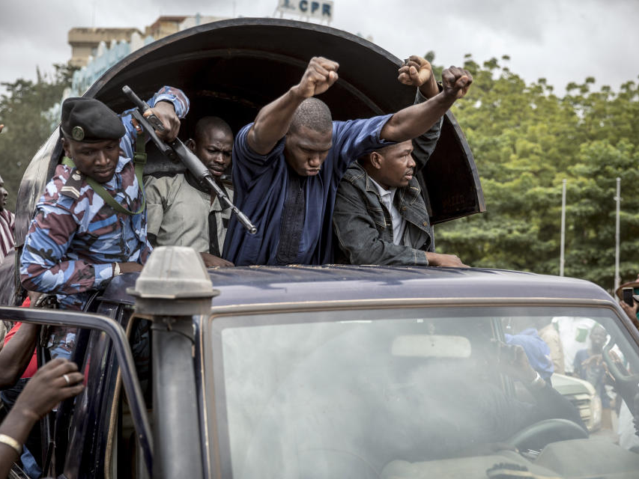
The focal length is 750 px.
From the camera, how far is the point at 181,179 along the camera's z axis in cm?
471

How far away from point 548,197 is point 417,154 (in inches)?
1073

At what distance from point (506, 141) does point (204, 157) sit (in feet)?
90.6

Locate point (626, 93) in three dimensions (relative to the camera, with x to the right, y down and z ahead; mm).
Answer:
(14114, -6696, 34346)

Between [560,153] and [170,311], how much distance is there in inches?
1301

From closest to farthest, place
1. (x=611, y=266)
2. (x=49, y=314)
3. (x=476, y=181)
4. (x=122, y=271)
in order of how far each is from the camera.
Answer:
(x=49, y=314)
(x=122, y=271)
(x=476, y=181)
(x=611, y=266)

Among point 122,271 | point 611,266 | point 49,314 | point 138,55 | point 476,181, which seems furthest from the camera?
point 611,266

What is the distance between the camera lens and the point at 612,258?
28.6 meters

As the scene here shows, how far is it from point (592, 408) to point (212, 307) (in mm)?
1182

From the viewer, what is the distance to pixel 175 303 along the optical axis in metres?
1.60

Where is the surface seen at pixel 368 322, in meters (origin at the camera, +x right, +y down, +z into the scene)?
(0.13, 0.23, 2.05)

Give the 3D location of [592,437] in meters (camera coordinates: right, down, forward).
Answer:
(0.79, 0.57, 2.16)

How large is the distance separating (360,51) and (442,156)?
0.87 meters

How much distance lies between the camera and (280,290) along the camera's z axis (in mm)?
2019

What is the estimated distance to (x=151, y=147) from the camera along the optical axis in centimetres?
488

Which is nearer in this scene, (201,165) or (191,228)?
(201,165)

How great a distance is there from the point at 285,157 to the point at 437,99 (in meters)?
0.85

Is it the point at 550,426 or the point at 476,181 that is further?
the point at 476,181

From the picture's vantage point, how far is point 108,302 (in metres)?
2.47

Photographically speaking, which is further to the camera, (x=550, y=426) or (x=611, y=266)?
(x=611, y=266)

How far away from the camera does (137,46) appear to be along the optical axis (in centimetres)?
3712

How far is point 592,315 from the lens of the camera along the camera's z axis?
7.69 feet

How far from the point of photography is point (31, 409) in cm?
197
